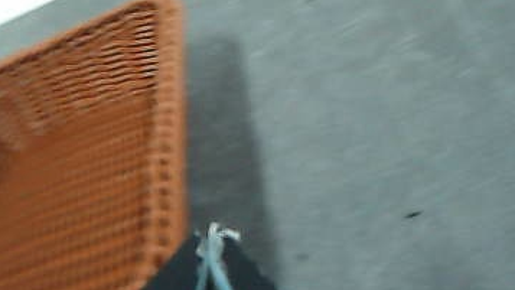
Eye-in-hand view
the brown wicker basket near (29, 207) distance (gripper tips) (centimetres): 29.0
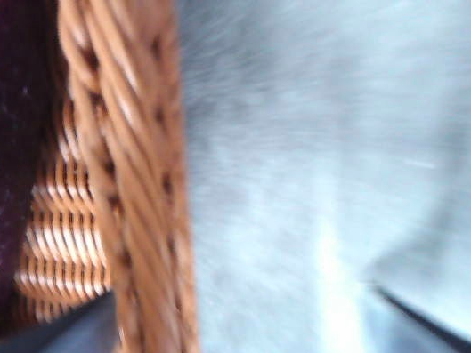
the brown wicker basket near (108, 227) distance (gripper tips) (centimetres): 5.1
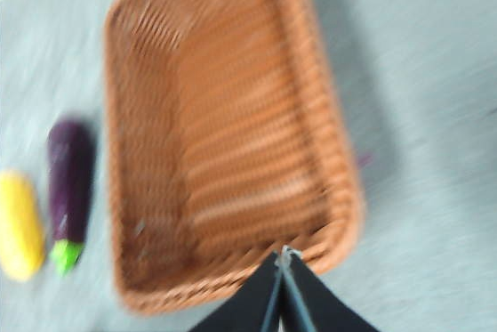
the brown wicker basket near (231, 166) distance (gripper tips) (centimetres): 20.2
